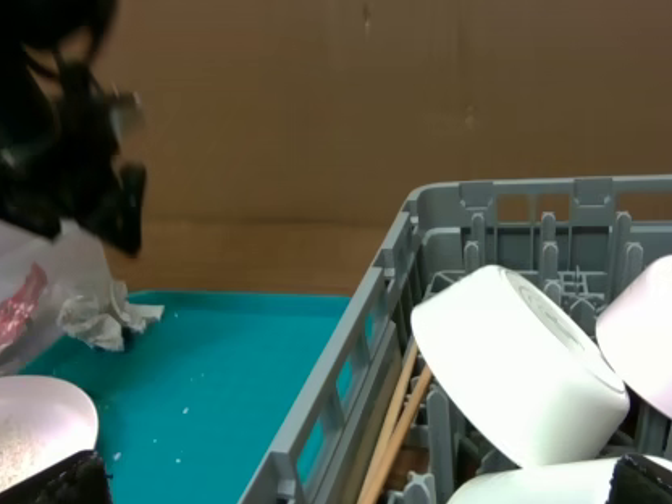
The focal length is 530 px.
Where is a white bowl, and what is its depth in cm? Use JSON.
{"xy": [529, 380], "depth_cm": 22.3}
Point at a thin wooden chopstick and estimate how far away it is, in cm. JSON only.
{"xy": [367, 501], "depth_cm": 26.2}
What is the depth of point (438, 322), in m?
0.253
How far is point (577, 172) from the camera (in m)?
0.574
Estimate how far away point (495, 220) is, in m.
0.470
